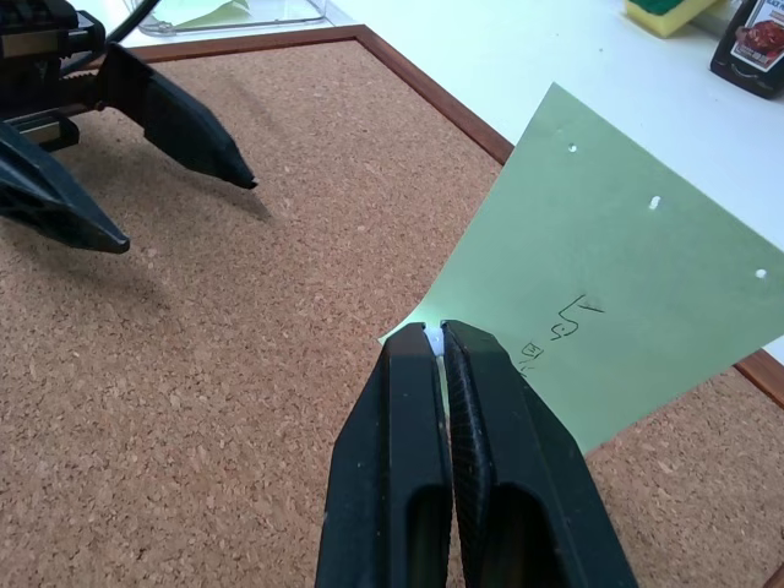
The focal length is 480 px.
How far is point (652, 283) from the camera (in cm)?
9.2
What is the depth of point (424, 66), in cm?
35.9
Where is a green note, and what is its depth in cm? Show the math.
Pixel: (621, 290)
Edge pixels: (483, 205), (717, 373)
Apparent size = sqrt((717 - 483)^2 + (373 - 205)^2) = 288 px
Actual size ≈ 5.8 cm
Distance from the camera = focal length * actual size / apparent size = 480 * 5.8 / 288 = 9.7 cm
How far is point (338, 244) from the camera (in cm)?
20.6
